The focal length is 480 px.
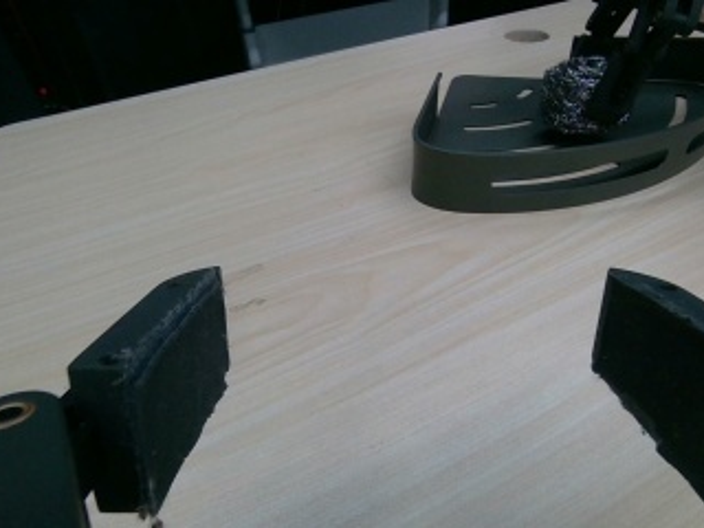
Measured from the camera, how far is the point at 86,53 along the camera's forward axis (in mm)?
1148

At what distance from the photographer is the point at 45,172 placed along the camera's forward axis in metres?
0.378

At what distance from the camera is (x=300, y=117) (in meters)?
0.411

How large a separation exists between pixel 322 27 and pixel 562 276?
1.375 metres

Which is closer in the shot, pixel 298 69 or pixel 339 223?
pixel 339 223

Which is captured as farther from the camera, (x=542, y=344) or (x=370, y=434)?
(x=542, y=344)

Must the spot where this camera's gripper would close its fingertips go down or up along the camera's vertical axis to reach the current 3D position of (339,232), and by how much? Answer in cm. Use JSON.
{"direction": "up", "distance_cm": 2.7}

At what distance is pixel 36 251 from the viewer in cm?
30.2

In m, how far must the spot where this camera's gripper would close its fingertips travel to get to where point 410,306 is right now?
0.128

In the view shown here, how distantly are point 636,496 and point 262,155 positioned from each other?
313 millimetres

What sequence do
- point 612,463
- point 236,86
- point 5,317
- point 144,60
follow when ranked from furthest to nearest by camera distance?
point 144,60
point 236,86
point 5,317
point 612,463

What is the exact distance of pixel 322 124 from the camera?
398 mm

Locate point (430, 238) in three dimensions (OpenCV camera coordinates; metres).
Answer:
(0.046, -0.015, 0.278)

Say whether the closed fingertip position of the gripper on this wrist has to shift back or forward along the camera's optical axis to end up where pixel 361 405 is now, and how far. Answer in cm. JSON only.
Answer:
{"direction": "forward", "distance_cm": 8.8}

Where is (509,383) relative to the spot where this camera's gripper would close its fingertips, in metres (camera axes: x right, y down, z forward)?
(0.054, 0.044, 0.089)

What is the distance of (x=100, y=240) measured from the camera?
30.5 centimetres

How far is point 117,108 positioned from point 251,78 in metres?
0.131

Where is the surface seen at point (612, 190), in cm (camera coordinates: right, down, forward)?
(16.1, -4.5, 28.7)

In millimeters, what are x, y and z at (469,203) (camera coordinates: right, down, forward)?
(72, -37, 288)

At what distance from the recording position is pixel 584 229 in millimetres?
271

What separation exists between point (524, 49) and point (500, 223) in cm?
30.2

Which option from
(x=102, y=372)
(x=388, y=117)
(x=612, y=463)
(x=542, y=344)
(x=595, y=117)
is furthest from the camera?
(x=388, y=117)

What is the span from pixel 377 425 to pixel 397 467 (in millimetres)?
19

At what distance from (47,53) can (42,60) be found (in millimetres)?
23

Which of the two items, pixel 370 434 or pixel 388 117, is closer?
pixel 370 434

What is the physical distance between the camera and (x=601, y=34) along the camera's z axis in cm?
33.3

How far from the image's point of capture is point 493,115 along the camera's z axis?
0.386m
